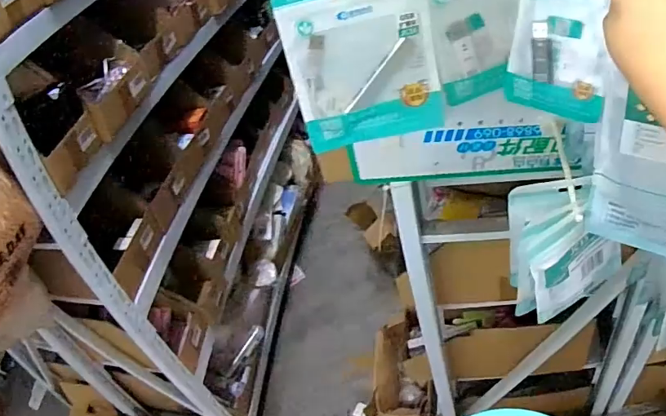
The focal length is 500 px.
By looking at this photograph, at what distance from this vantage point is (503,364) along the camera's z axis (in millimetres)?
965

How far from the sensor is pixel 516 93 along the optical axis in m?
0.410

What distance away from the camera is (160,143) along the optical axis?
4.064ft

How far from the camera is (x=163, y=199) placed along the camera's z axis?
1.216 m

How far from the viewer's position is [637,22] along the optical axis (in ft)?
0.836

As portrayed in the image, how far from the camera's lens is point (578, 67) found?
1.218ft

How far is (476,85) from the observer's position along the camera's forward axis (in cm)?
43.3

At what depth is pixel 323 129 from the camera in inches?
16.87

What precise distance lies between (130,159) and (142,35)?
0.297 metres

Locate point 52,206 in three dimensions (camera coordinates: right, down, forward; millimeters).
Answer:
(-525, 7, 820)

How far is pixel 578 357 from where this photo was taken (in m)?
0.967

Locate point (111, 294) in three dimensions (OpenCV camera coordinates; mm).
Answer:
(-475, 180, 974)

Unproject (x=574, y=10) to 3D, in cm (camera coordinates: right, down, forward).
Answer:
(19.1, -16.4, 35.3)
